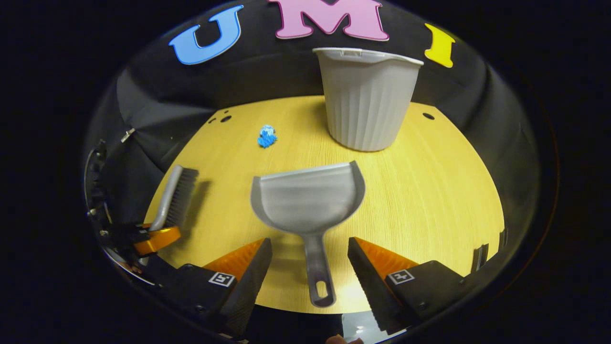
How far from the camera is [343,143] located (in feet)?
1.08

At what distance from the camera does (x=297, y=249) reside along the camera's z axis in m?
0.21

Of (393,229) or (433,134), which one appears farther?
(433,134)

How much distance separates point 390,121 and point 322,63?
171 mm

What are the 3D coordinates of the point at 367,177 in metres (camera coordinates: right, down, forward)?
(0.117, 0.005, 0.277)

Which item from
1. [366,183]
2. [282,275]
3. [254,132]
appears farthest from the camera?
[254,132]

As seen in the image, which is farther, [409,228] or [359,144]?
[359,144]

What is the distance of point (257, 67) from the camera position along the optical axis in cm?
40.2

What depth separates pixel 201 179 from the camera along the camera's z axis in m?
0.34

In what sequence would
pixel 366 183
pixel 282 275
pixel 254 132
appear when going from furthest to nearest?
pixel 254 132 > pixel 366 183 > pixel 282 275

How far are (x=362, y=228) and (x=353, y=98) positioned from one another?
9.55 inches

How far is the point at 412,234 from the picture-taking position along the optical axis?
19.2 centimetres

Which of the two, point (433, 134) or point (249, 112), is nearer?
point (433, 134)

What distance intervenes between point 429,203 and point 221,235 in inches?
15.90

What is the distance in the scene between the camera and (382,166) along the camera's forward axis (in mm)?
288

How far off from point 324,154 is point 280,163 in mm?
99

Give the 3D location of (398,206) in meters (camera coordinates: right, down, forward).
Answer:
(0.162, 0.061, 0.230)

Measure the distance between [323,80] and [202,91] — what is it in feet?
1.94

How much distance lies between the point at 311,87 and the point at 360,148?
1.248 feet

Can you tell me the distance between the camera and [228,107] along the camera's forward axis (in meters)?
0.60

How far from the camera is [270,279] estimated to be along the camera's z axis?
18.1 cm

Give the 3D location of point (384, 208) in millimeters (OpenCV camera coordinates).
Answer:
(132, 64, 233)

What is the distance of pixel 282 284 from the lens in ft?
0.58
